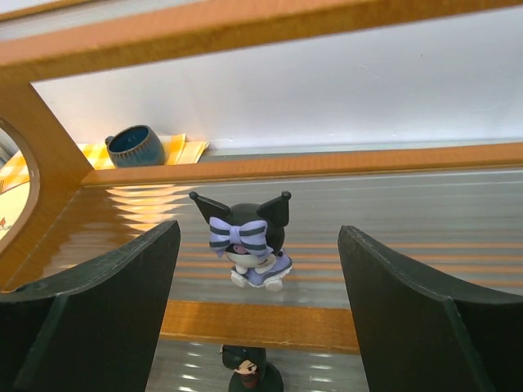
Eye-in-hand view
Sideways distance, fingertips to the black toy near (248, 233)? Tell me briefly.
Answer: Approximately 4 millimeters to the left.
